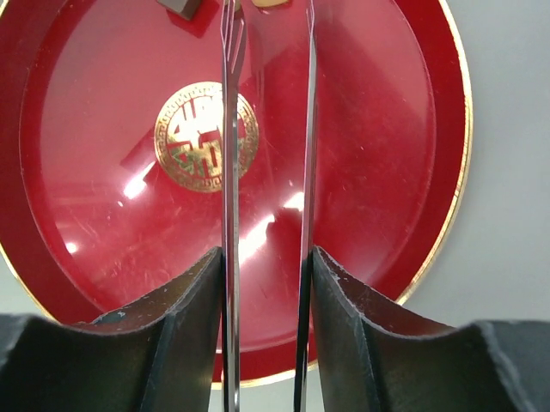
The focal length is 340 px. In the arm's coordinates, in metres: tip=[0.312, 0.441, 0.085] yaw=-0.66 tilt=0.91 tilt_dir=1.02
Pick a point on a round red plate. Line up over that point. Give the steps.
Round red plate: at (112, 112)
Spot straight below the gripper: (282, 244)
Gap right in the image ≈ -0.116 m
Gap up in the image ≈ 0.088 m
Image right, in the arm's axes = (cos(yaw), sin(yaw)) = (cos(-0.66), sin(-0.66)) = (0.790, -0.613)
Image up, in the arm's axes = (-sin(yaw), cos(yaw)) = (0.613, 0.790)
Move = gap right × image right + gap up × image up = -0.116 × (0.790, -0.613) + 0.088 × (0.613, 0.790) = (-0.038, 0.141) m
Target = tip + move = (0.312, 0.441) + (-0.038, 0.141) = (0.274, 0.582) m
Distance to move = √((-0.038)² + 0.141²) = 0.146 m
Lined up before the move (within 0.02 m)? 0.146 ≥ 0.02, so no
